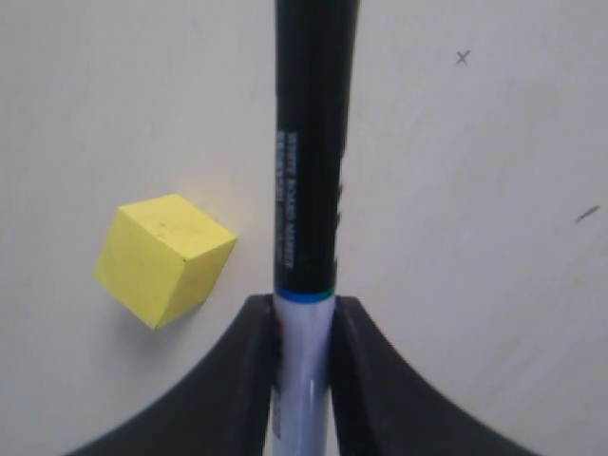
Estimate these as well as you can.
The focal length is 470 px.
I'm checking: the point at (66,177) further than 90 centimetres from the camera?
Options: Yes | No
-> No
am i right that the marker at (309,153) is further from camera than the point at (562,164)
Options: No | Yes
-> No
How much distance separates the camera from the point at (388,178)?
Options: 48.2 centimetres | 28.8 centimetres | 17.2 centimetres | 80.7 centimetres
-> 28.8 centimetres
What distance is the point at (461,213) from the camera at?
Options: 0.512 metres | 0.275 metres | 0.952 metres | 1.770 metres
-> 0.275 metres
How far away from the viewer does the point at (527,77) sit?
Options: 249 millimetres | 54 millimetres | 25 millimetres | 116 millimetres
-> 249 millimetres
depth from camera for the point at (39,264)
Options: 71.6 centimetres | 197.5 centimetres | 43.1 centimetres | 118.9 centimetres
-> 43.1 centimetres
